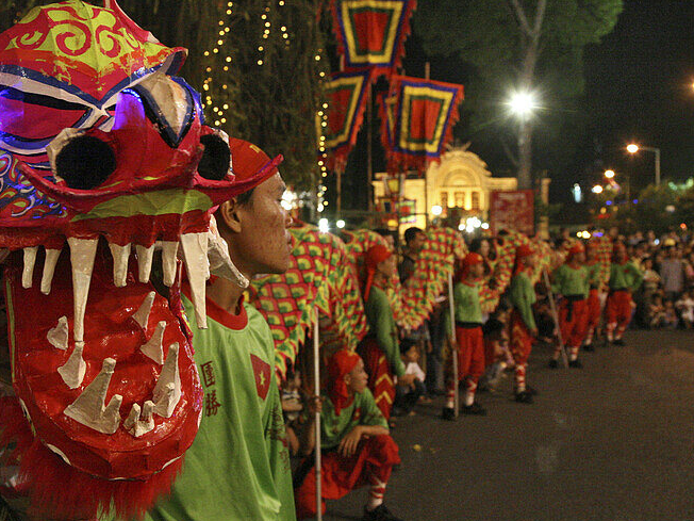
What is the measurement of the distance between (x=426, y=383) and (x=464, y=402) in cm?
158

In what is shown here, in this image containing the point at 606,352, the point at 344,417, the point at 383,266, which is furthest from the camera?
the point at 606,352

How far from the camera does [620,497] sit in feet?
22.5

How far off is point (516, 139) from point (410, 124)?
21716 millimetres

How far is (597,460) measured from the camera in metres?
7.96

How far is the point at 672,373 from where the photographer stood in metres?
13.3

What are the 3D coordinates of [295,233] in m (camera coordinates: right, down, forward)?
(-0.25, -0.13, 3.99)

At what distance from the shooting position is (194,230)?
1386 millimetres

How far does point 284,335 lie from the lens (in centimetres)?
350

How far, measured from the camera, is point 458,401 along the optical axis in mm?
10100

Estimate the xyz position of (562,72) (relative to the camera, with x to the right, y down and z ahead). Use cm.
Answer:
(845, -742, 3299)

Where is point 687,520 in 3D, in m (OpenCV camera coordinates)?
(2.44, 1.87, 6.34)

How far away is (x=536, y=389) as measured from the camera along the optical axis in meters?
12.1

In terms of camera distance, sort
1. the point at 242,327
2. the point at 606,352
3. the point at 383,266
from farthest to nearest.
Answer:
the point at 606,352, the point at 383,266, the point at 242,327

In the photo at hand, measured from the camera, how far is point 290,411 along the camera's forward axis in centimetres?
518

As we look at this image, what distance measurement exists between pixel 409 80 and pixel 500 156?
29.6 metres

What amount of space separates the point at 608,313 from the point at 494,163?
34427 millimetres

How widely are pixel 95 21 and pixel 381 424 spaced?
4.14 meters

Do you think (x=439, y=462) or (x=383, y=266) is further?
(x=439, y=462)

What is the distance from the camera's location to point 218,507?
239 cm

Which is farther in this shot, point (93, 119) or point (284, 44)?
point (284, 44)

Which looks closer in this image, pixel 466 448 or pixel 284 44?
pixel 466 448

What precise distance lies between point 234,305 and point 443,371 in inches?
392
